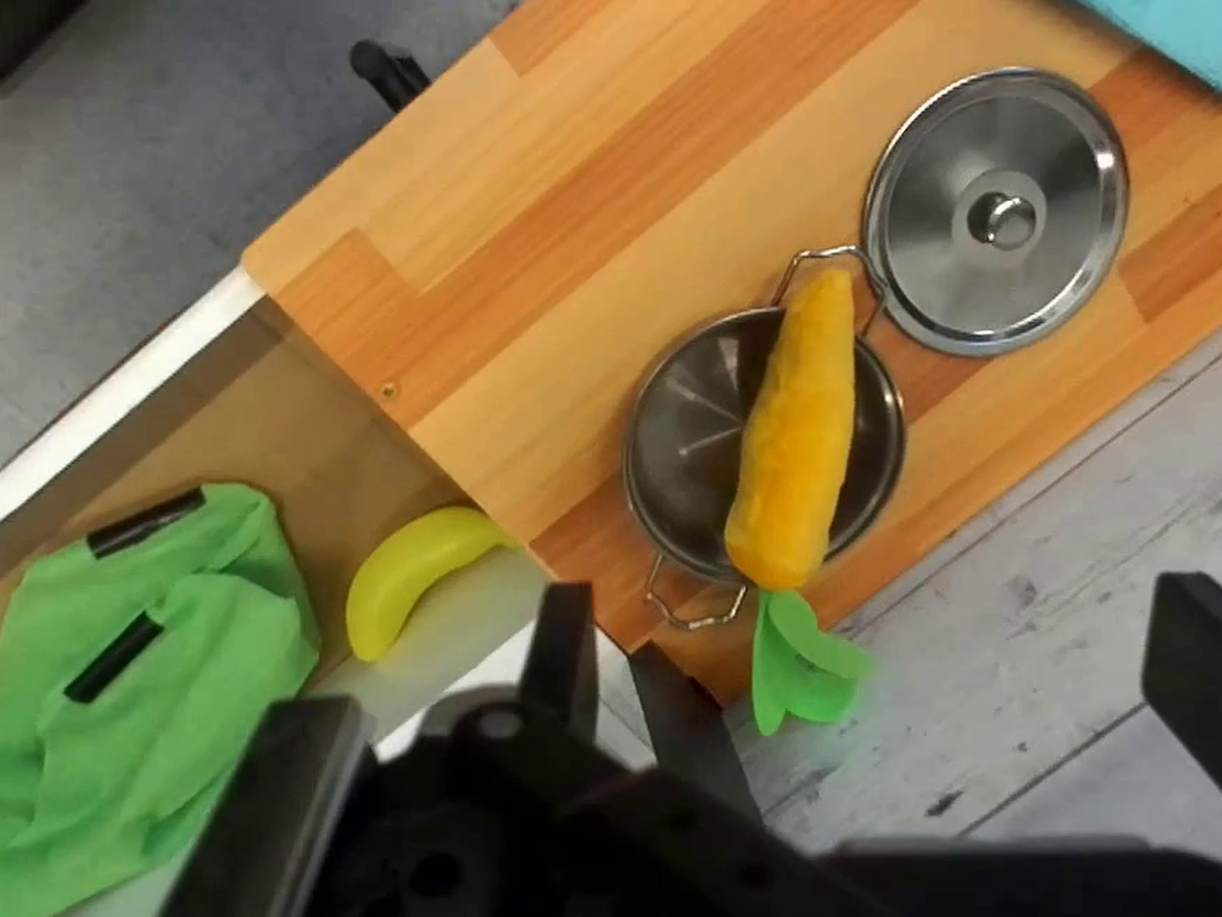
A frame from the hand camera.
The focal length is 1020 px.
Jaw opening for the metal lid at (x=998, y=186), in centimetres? 9.1
